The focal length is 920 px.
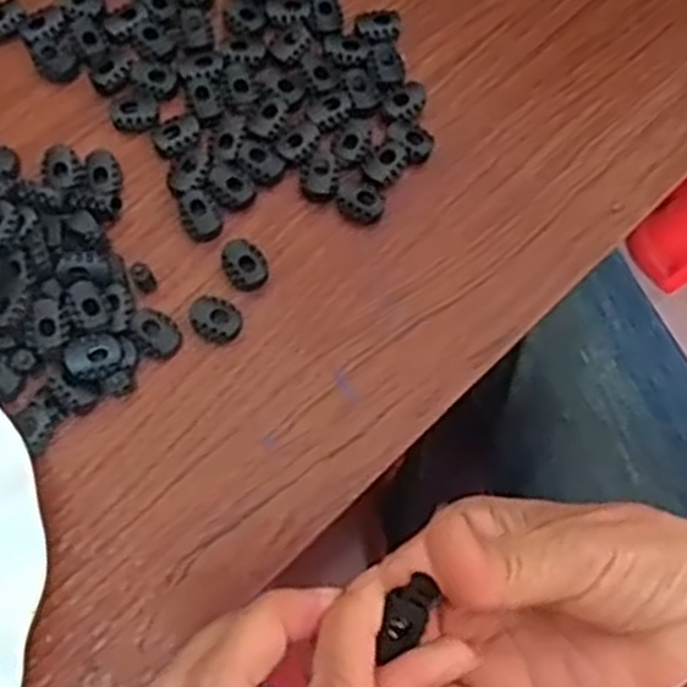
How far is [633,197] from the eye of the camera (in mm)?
420

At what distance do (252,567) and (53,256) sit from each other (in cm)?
15.2

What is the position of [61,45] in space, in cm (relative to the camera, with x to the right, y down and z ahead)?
(-13.0, -13.8, 41.4)

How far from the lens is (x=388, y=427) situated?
1.257 ft

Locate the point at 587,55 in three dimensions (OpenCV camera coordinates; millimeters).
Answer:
(118, -140, 445)

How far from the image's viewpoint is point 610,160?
426 millimetres

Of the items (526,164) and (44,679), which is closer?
(44,679)

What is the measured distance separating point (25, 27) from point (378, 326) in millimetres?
216

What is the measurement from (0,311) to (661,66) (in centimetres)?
32.4

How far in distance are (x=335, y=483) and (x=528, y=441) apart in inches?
7.11

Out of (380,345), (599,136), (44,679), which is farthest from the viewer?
(599,136)

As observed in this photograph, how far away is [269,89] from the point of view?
1.356 feet

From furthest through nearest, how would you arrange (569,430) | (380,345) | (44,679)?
1. (569,430)
2. (380,345)
3. (44,679)

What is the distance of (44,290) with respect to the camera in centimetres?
38.3

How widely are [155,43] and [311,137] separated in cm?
8.7

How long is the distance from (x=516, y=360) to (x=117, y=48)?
0.886 ft

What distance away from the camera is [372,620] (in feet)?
0.885

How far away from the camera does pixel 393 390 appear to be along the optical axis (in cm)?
38.6

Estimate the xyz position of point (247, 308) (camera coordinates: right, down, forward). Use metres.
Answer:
(-0.041, -0.015, 0.393)

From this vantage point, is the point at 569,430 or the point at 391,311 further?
the point at 569,430

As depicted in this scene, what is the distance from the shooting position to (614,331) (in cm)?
50.9

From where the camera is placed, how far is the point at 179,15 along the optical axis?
42.5 cm
